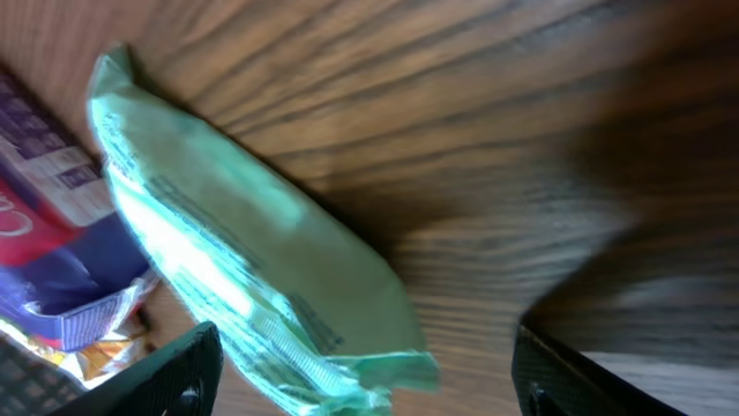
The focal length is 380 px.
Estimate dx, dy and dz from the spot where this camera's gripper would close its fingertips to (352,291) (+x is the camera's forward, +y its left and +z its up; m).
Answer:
(0.002, 0.003, 0.013)

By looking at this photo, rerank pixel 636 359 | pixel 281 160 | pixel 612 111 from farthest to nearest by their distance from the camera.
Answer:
pixel 281 160, pixel 636 359, pixel 612 111

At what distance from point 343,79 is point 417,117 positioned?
0.019m

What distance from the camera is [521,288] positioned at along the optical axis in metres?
0.089

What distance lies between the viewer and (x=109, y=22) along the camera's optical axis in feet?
0.366

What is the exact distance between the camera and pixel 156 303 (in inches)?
9.47

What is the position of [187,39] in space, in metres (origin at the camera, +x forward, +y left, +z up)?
(0.099, 0.048, 0.044)

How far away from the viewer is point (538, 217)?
0.077 m

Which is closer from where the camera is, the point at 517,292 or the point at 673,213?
the point at 673,213

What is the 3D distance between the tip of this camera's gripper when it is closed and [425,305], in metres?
0.024

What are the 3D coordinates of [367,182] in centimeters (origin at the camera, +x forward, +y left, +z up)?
(9.5, 0.0, 0.6)

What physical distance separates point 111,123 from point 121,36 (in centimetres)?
2.7

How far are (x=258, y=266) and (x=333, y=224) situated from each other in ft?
0.074

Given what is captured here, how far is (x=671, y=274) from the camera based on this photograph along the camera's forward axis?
7.0 centimetres

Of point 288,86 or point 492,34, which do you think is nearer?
point 492,34

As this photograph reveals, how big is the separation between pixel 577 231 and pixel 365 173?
0.049 meters

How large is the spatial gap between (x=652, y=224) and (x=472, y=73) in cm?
4.2

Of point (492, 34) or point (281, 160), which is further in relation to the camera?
point (281, 160)

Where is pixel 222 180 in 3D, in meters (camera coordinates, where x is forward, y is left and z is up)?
(0.106, 0.041, 0.007)

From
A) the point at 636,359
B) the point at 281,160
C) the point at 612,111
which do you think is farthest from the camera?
the point at 281,160

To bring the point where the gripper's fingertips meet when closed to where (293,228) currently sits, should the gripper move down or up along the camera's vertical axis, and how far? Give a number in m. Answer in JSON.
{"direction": "up", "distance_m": 0.029}

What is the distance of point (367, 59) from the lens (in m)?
0.077

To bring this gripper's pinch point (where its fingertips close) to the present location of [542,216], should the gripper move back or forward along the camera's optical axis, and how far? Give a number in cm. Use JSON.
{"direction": "back", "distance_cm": 1.9}

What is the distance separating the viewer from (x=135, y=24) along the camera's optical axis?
0.106 m

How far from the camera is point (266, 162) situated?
11.1 cm

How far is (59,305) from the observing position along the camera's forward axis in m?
0.144

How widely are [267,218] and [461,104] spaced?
0.193 feet
